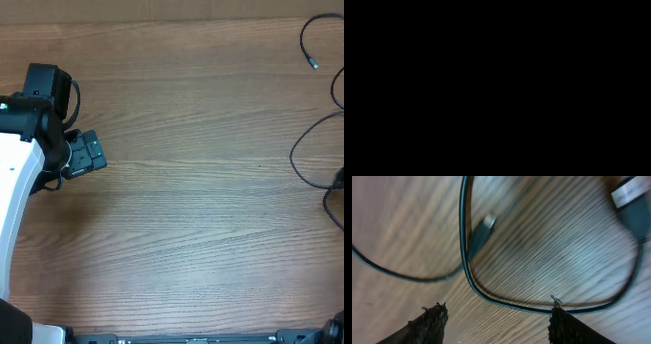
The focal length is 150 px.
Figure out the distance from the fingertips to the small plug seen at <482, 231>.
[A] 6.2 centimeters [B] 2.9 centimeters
[A] 6.2 centimeters
